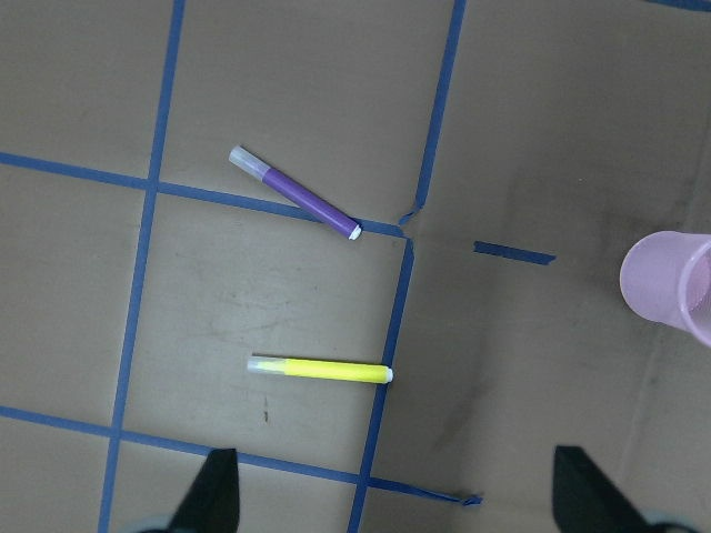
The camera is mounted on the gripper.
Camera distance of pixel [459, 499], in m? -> 0.490 m
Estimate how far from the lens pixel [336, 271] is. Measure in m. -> 0.470 m
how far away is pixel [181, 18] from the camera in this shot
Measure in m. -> 0.450 m
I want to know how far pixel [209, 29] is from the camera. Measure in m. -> 0.451 m
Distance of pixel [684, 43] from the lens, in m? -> 0.443 m
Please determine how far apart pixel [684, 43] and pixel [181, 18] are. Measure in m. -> 0.439 m
